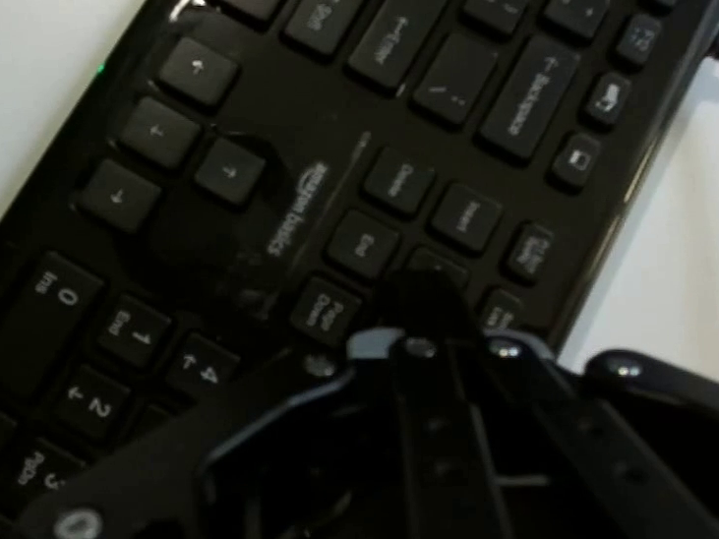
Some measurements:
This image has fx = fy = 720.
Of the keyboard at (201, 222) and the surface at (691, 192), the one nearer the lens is the keyboard at (201, 222).
